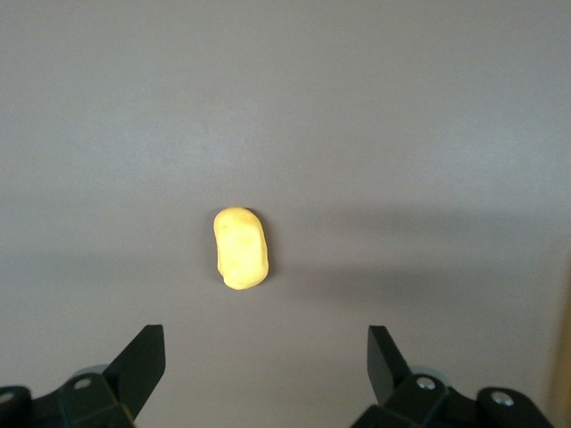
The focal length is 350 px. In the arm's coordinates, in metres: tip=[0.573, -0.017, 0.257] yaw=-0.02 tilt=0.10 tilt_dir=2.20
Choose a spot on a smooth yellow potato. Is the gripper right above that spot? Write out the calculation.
Smooth yellow potato: at (238, 232)
Where the gripper would land: (292, 267)
Offset right in the picture ≈ -0.054 m
Offset up in the picture ≈ 0.046 m
Picture right, in the arm's axes = (cos(yaw), sin(yaw)) = (cos(-0.02), sin(-0.02)) = (1.000, -0.020)
Picture up, in the arm's axes = (-sin(yaw), cos(yaw)) = (0.020, 1.000)
Move = offset right × picture right + offset up × picture up = -0.054 × (1.000, -0.020) + 0.046 × (0.020, 1.000) = (-0.053, 0.047) m
New position = tip + move = (0.573, -0.017) + (-0.053, 0.047) = (0.520, 0.030) m
Length of the move = √((-0.053)² + 0.047²) = 0.071 m
Lined up (within 0.02 m)? 0.071 ≥ 0.02, so no
